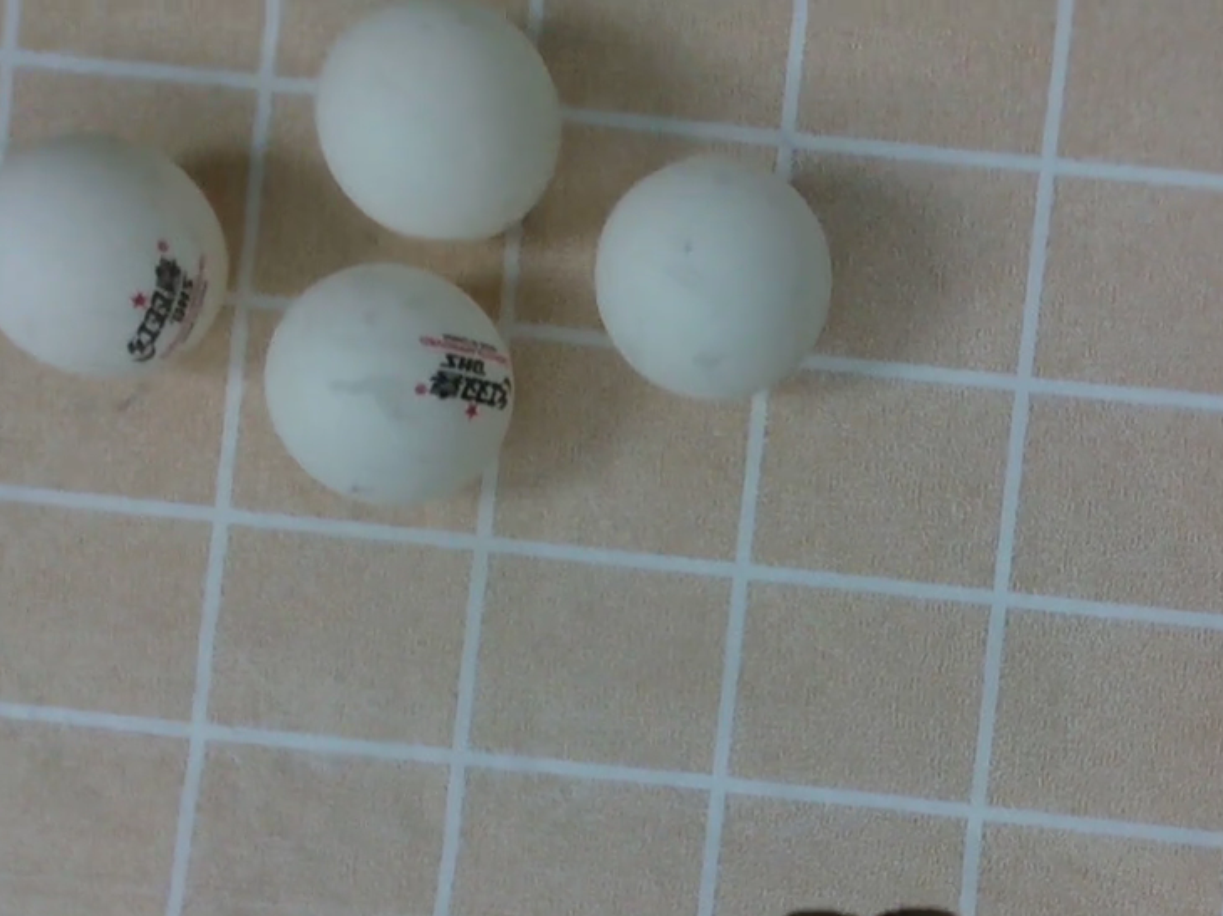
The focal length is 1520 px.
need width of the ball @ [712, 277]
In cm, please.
3.9
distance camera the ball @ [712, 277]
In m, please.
0.240
